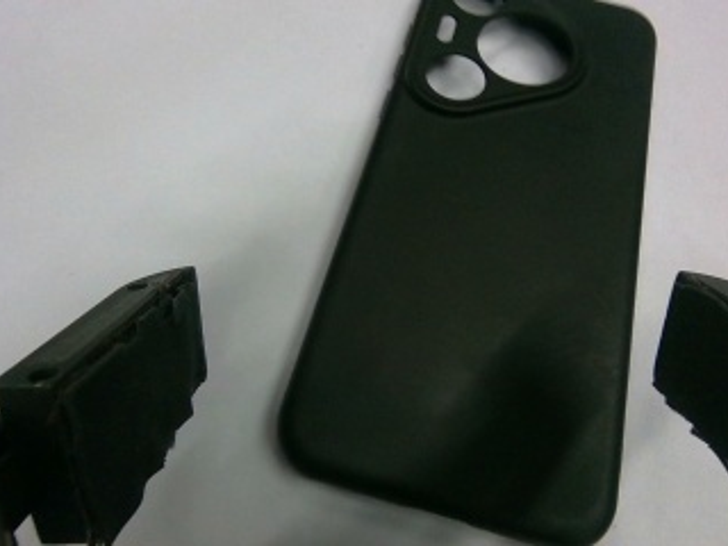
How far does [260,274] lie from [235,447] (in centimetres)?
4.3

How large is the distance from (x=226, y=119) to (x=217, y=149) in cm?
1.0

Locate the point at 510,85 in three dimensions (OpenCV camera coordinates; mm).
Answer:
(42, -54, 139)

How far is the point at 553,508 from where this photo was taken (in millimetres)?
102

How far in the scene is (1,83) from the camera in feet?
0.49

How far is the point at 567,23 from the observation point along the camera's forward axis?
0.488 feet

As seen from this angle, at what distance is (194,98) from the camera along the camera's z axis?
0.488 feet

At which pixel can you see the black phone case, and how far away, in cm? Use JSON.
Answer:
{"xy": [483, 274], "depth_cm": 12.0}

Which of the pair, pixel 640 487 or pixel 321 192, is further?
pixel 321 192

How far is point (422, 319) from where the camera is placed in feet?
0.38

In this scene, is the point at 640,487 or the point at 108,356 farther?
the point at 640,487

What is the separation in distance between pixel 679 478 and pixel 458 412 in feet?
0.19

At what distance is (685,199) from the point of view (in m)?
0.14

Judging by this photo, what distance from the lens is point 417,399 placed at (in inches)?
4.28

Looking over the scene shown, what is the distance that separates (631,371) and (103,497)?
0.12m

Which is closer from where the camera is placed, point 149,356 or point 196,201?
point 149,356

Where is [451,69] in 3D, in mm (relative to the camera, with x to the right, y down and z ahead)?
(26, -60, 144)

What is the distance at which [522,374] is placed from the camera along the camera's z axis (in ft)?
0.36
